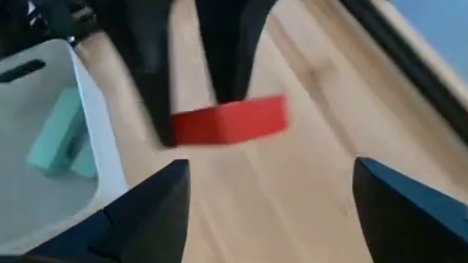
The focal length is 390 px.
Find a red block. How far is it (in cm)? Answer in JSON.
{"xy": [229, 123], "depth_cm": 14.0}
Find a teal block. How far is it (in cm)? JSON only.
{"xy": [64, 124], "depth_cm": 42.6}
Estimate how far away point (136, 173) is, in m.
0.411
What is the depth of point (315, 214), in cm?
36.1
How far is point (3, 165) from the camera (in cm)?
43.0
